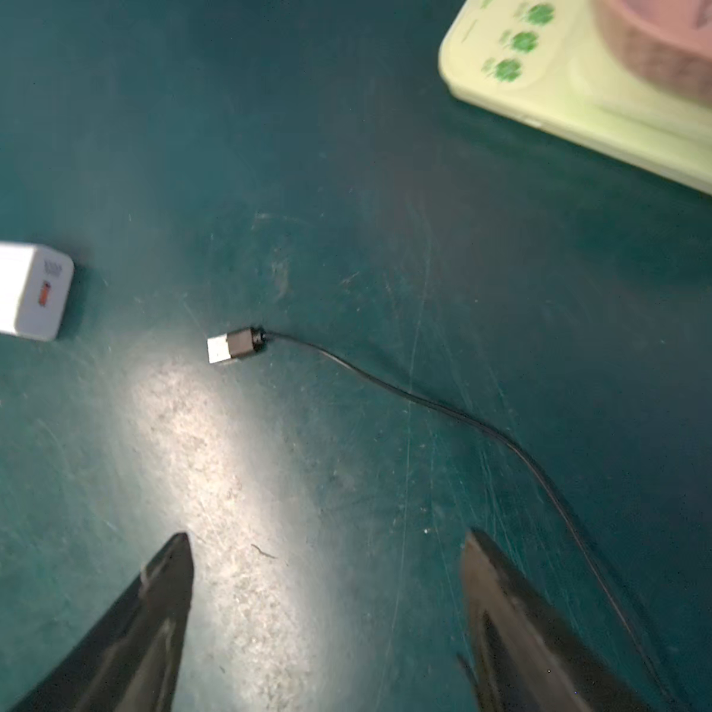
What left-right and up-down translation of the end effector aligns it with the white cube charger, leaving depth alone? I need it in inches.
Left by 6.9 inches; up by 0.3 inches
If the end effector travels 4 inches straight along where it's pointed, does it stop short of the white cube charger? Return a boolean.
True
